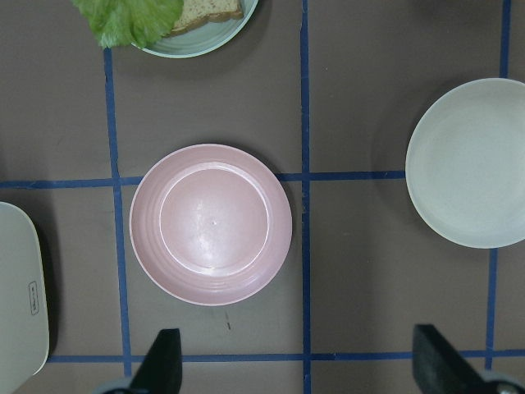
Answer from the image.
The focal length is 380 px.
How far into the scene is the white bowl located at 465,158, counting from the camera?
47.0 centimetres

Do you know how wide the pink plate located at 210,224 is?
20.1 centimetres

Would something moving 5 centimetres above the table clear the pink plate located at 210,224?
yes

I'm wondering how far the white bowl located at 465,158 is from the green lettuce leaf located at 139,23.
42.1 centimetres

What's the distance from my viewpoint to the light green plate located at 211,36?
45.7 centimetres

